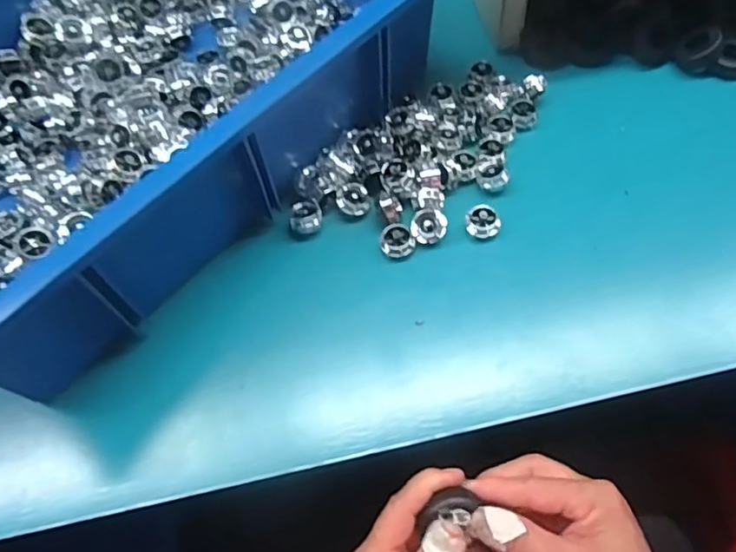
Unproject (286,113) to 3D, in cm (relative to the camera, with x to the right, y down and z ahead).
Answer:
(-5.4, -11.0, 39.9)

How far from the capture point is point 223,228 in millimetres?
440

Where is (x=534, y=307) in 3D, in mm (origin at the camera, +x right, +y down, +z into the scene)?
(115, 22, 403)

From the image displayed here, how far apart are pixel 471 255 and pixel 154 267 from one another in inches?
8.63

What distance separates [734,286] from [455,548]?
26.9cm

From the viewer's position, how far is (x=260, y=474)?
0.366m

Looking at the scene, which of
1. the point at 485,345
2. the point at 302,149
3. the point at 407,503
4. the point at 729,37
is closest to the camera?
the point at 407,503

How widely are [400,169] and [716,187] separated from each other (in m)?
0.249

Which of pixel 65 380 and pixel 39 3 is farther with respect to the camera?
pixel 39 3

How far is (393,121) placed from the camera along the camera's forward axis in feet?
1.582

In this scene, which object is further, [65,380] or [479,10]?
[479,10]

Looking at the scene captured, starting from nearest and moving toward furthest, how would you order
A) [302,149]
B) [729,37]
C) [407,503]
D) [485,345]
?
[407,503] → [485,345] → [302,149] → [729,37]

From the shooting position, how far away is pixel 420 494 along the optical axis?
13.70 inches

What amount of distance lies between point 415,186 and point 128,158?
20.9cm

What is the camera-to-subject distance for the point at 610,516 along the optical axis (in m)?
0.328

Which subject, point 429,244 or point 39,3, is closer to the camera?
point 429,244

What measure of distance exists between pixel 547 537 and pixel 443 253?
19.8 cm

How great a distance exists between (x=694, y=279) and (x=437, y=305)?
0.184 metres

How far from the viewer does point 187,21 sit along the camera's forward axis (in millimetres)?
558

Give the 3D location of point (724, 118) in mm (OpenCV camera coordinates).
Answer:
(297, -131, 482)

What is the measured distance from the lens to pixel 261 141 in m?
0.388

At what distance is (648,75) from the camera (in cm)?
50.1

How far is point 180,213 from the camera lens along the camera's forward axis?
0.377 m
